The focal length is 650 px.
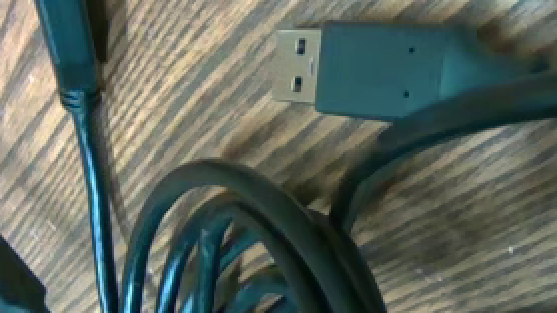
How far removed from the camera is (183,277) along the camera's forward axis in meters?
0.160

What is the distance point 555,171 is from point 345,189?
3.7cm

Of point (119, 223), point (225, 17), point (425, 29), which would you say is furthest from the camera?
point (119, 223)

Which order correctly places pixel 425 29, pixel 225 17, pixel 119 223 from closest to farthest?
pixel 425 29, pixel 225 17, pixel 119 223

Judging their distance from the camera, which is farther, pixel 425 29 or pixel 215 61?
pixel 215 61

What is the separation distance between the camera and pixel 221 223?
12.5 cm

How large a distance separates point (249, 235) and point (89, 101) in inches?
1.97

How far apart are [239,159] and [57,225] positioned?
8.3 cm

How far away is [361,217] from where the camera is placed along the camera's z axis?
0.411 feet

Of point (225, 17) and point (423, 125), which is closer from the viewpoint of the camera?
point (423, 125)

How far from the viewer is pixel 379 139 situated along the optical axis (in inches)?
4.19

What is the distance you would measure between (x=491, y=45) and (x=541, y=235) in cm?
3.3

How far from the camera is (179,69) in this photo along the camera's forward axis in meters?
0.138

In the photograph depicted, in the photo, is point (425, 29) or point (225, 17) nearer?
point (425, 29)

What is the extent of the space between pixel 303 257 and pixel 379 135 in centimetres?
2.7

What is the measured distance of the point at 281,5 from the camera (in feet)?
0.378

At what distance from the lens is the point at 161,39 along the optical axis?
13.7cm

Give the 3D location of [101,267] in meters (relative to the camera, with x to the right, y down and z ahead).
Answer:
(-0.044, 0.029, 0.176)

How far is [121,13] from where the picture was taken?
141 millimetres

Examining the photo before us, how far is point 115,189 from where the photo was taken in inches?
6.77

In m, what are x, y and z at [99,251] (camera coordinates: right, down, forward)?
(-0.044, 0.025, 0.175)

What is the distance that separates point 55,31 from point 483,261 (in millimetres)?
96

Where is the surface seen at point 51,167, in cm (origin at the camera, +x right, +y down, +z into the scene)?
(-5.8, 0.4, 18.5)
